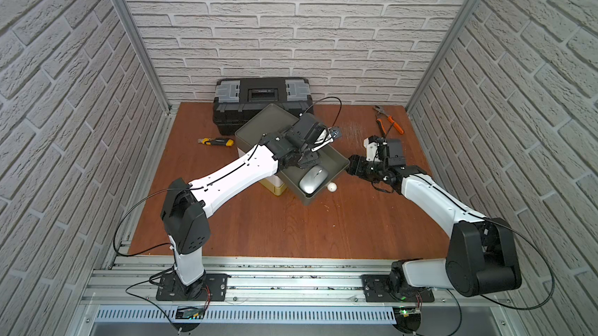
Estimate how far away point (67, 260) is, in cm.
67.9
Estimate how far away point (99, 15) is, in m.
0.786
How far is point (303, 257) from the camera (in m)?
0.819
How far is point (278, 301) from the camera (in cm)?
74.1
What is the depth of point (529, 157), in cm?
67.3
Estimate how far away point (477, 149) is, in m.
0.849
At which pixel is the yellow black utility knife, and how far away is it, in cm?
(207, 141), 108.5 cm
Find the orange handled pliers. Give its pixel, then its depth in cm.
(379, 113), 120.7 cm
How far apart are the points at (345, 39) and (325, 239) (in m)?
0.746
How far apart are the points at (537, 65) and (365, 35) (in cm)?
50.6
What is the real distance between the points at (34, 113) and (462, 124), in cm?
126.5
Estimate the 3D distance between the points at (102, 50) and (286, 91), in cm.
64.7
